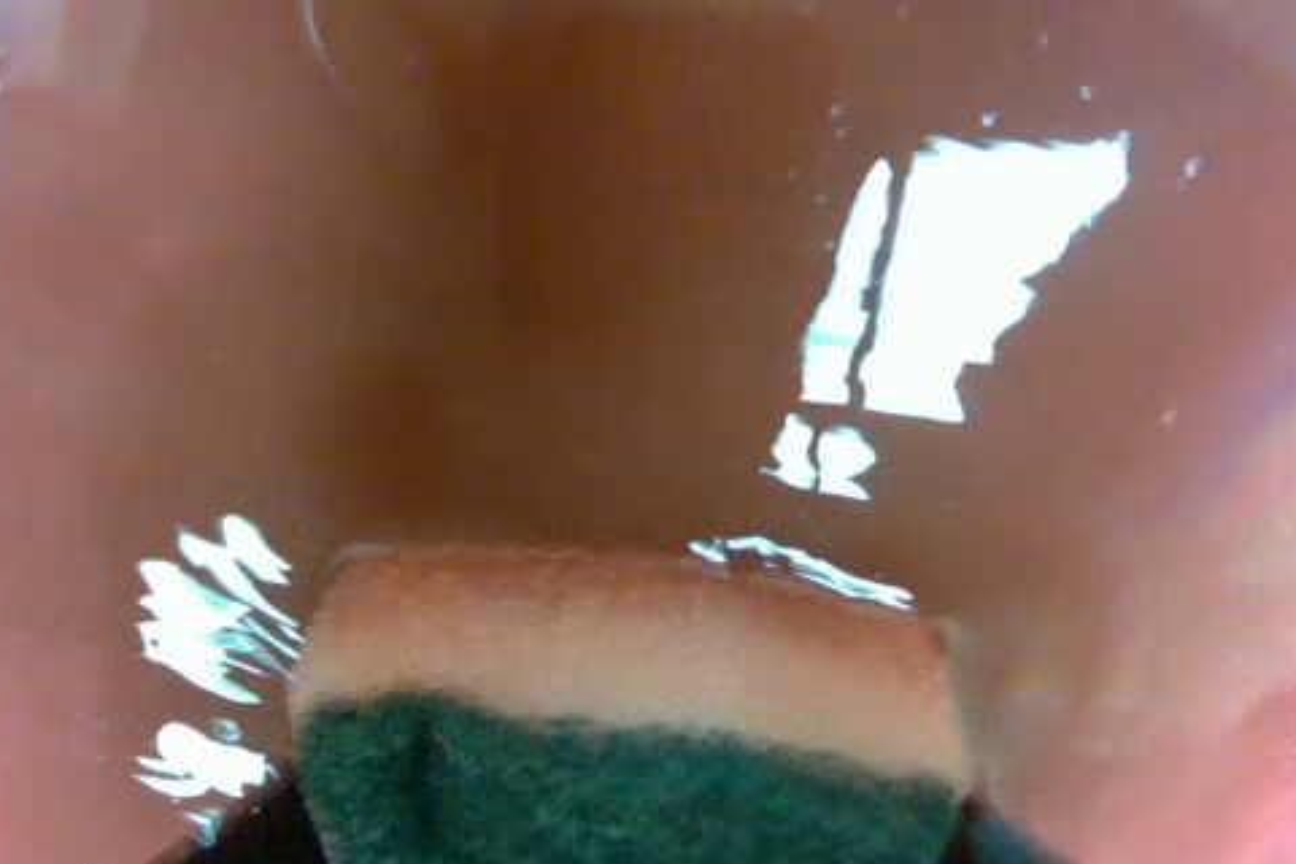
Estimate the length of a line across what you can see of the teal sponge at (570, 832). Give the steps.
Actual size ≈ 5.1 cm
Opposite edges: (322, 832), (949, 832)
Apparent size = 949 − 322 = 627 px
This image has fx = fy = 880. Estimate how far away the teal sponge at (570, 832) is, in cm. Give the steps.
Distance from the camera = focal length × actual size ÷ apparent size = 880 × 5.1 ÷ 627 = 7.2 cm
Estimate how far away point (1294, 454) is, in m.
0.079
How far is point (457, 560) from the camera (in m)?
0.083
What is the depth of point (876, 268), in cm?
7.4
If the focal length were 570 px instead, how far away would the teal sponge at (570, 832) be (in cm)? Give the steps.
Distance from the camera = focal length × actual size ÷ apparent size = 570 × 5.1 ÷ 627 = 4.6 cm
